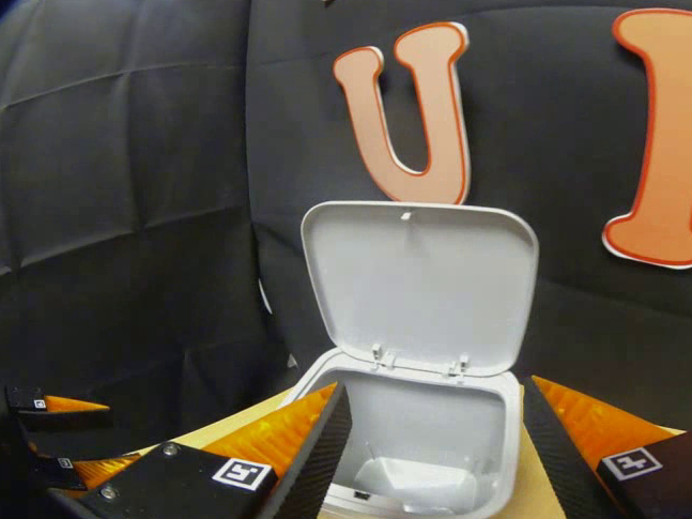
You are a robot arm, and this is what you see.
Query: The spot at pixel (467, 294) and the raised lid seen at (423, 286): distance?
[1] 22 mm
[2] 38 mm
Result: 2
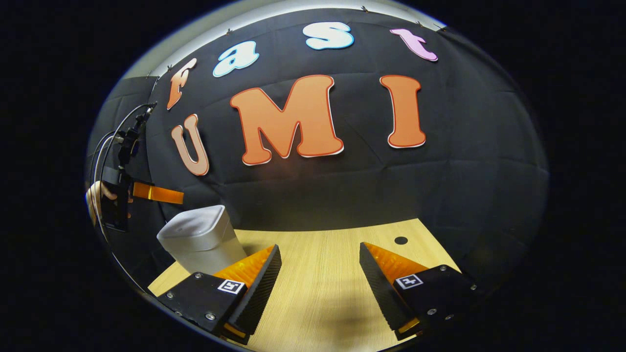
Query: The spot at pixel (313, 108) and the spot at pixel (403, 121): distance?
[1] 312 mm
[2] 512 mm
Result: 1
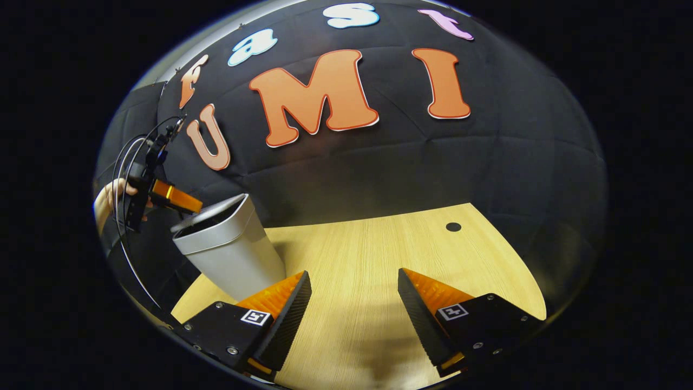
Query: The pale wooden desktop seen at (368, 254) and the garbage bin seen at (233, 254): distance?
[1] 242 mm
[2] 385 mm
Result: 2
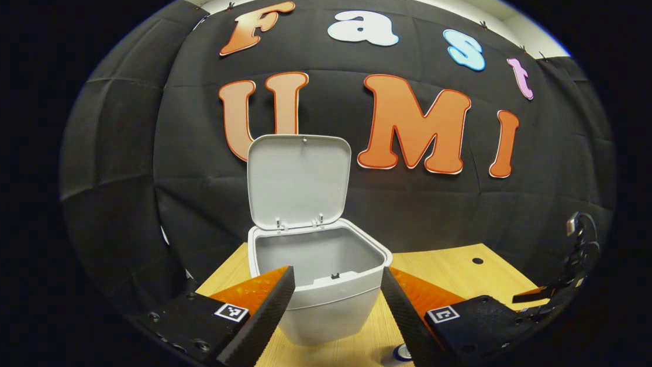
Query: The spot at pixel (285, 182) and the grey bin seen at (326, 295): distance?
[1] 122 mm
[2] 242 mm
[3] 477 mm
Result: 2
